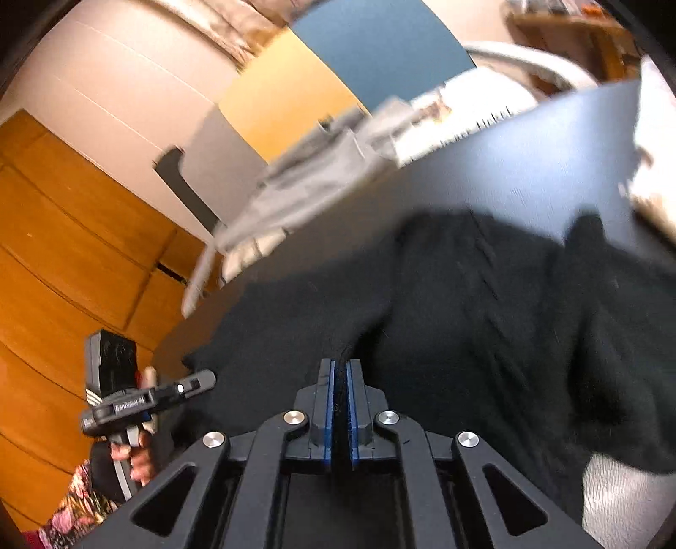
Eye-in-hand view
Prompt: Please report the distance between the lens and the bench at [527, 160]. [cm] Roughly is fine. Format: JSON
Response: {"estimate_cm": 16}

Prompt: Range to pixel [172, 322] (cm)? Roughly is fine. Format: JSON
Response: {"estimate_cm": 115}

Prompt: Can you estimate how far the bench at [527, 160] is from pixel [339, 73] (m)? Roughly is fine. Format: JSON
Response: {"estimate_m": 0.66}

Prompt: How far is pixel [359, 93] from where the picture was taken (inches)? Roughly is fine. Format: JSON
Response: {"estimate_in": 23}

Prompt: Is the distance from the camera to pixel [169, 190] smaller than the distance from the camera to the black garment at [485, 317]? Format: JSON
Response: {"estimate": false}

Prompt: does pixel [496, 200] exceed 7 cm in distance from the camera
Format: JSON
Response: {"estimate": true}

